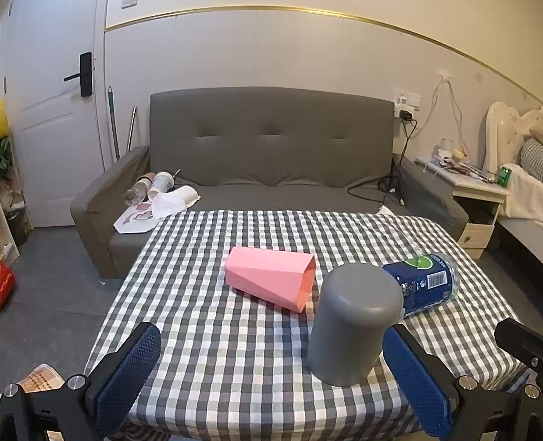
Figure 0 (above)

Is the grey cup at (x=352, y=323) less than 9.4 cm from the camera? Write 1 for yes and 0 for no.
0

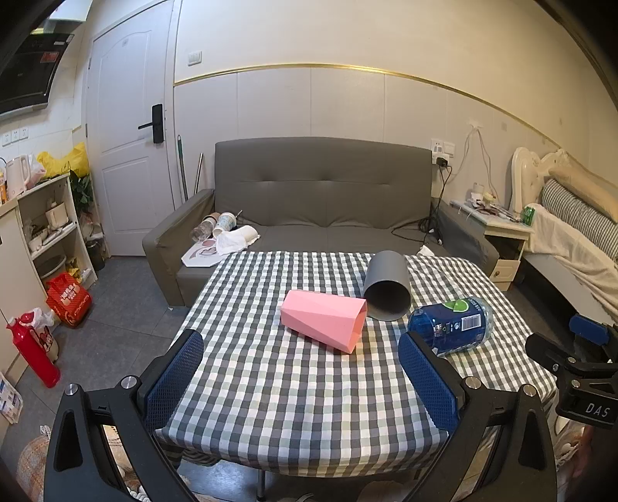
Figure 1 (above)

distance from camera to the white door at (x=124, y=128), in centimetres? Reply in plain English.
It's 104.5 cm away.

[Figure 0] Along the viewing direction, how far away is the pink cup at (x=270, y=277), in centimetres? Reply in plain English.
Approximately 28.1 cm.

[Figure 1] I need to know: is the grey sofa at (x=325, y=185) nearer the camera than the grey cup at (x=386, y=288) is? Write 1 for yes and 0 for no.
0

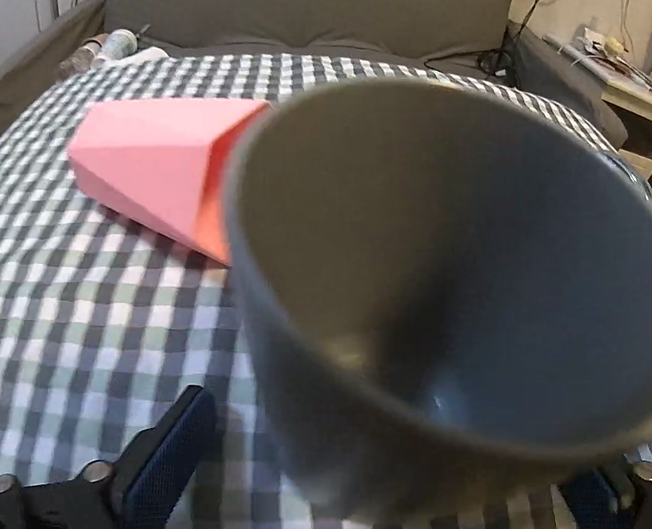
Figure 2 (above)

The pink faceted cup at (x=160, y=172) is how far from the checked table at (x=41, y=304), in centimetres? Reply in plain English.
8.4 cm

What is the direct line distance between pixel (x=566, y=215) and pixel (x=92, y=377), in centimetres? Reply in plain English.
15.6 cm

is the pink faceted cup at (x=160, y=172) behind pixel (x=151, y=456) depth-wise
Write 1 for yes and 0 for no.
1

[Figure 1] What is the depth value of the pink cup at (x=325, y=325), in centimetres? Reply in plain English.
About 25.8 cm.

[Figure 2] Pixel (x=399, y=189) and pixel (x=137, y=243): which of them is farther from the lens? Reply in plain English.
Pixel (x=137, y=243) is farther.

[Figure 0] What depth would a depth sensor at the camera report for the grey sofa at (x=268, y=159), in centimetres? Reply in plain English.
Around 118.0 cm.

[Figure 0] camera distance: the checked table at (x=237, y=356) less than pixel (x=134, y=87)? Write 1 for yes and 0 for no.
1

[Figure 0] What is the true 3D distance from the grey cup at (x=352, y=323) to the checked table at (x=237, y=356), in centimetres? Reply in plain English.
That's roughly 12.6 cm.

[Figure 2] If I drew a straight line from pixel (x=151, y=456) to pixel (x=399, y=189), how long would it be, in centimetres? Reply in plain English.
They're about 8.1 cm apart.

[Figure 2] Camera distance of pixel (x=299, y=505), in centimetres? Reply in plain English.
About 10.1 cm.

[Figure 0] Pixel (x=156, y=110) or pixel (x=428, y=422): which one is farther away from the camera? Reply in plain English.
Probably pixel (x=156, y=110).

